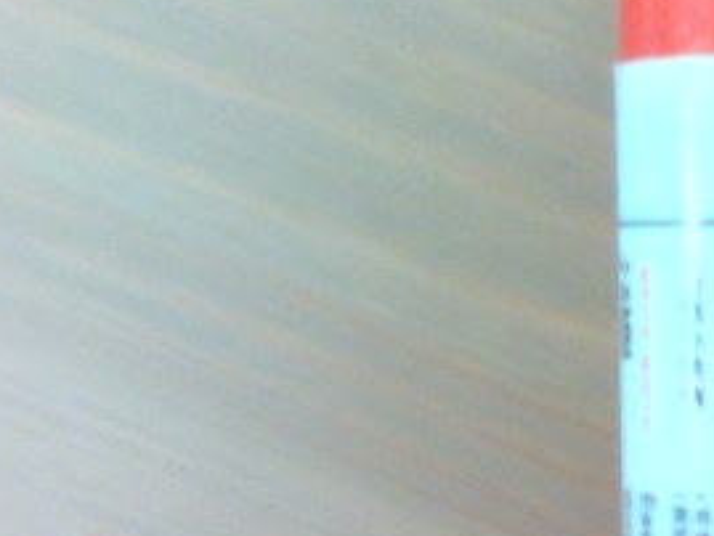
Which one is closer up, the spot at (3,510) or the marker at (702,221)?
The marker at (702,221)

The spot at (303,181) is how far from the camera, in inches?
7.1 in

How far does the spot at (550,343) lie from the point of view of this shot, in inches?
7.2 in

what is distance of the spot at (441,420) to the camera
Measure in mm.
186 mm

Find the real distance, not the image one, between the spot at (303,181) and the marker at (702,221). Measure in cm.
5.5 cm

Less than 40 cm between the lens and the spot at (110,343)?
Yep

